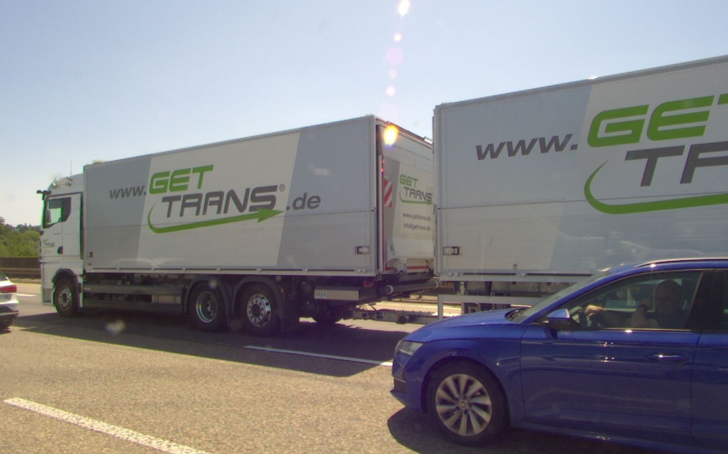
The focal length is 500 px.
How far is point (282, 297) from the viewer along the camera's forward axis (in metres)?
9.00

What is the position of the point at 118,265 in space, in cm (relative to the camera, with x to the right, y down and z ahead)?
(-561, 86, 1150)

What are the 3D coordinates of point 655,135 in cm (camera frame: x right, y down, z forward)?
(346, -104, 602)

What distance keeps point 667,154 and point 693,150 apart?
0.26 meters

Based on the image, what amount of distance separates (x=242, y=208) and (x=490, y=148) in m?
4.81

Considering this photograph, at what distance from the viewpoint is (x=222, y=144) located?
9.88 m

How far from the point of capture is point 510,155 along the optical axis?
6917 mm

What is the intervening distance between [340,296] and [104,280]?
6895 mm

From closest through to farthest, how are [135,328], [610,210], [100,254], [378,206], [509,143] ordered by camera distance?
[610,210], [509,143], [378,206], [135,328], [100,254]

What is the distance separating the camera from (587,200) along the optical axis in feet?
20.9

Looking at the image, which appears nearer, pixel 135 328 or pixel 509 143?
pixel 509 143

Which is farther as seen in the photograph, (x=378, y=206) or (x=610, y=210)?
(x=378, y=206)

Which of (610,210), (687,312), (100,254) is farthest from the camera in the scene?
(100,254)

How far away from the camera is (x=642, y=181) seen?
6.06 m

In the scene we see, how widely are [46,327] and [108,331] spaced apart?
1678mm

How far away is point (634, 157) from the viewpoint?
6.11 m

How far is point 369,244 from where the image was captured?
8.01 m

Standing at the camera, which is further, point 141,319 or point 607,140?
point 141,319

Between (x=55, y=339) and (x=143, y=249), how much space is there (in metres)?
2.59

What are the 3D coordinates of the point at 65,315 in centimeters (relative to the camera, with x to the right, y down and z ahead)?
(-749, 215, 1259)

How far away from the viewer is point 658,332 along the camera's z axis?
128 inches

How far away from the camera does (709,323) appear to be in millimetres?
3143

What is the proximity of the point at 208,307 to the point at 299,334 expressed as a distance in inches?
85.4
